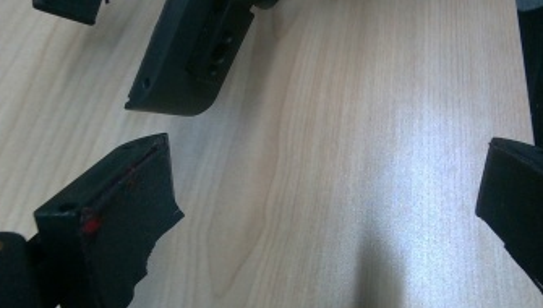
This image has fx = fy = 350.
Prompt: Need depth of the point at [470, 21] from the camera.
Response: 18.3 centimetres.

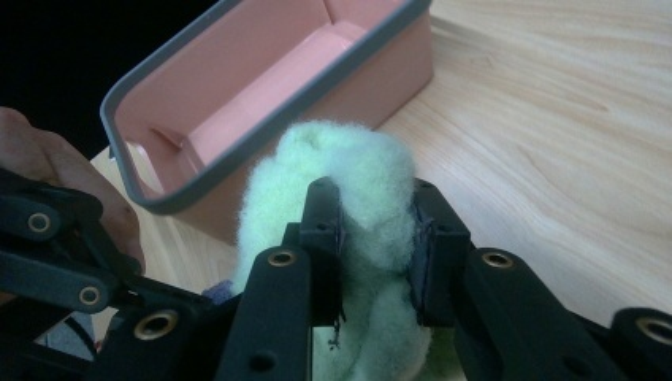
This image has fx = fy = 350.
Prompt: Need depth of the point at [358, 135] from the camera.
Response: 9.9 centimetres.

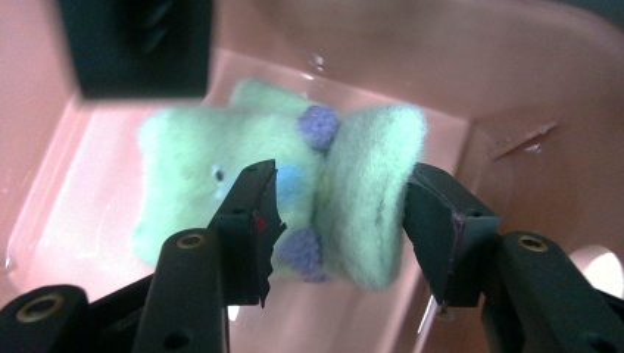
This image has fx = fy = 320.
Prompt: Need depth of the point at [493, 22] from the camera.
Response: 8.7 centimetres.

